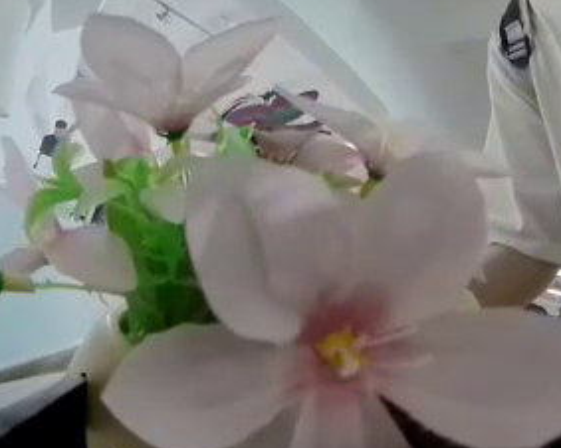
Q1. Could you estimate how much farther pixel (405, 4) is from the camera than pixel (284, 16)?
A1. 0.66 m

Q2. Report the depth value at pixel (371, 28).
A2. 1.85 m

Q3. Find the real distance, not the image one, between pixel (284, 16) and pixel (383, 26).
A3. 0.91 m

Q4. In this picture, how far from the camera is pixel (409, 0)?
A4. 2.12 m

